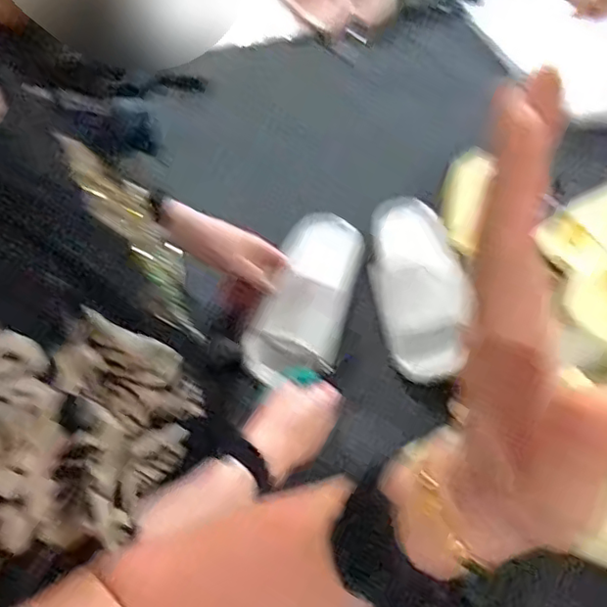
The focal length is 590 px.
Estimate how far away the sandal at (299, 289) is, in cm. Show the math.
Opposite edges: (338, 215), (269, 386)
Actual span: about 24.0 cm
Apparent span = sqrt((338 - 269)^2 + (386 - 215)^2) = 184 px
Depth = focal length * actual span / apparent span = 590 * 24.0 / 184 = 77.0 cm
